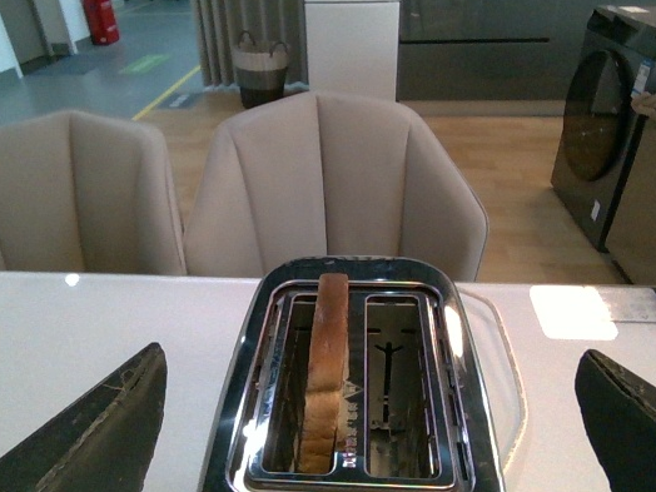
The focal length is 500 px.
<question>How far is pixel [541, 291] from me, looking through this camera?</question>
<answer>667 mm.</answer>
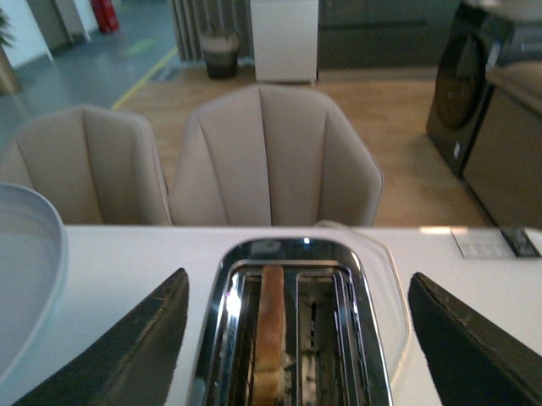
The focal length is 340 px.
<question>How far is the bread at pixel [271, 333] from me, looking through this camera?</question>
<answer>255 mm.</answer>
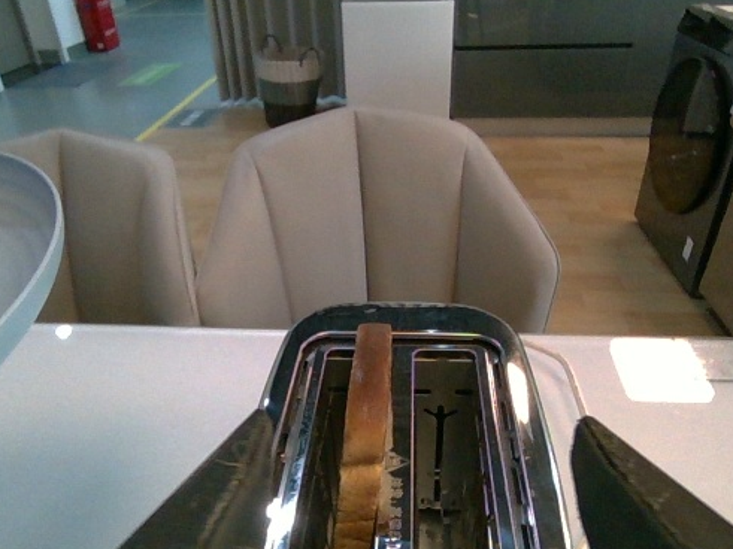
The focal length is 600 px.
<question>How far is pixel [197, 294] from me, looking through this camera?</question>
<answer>763 mm.</answer>
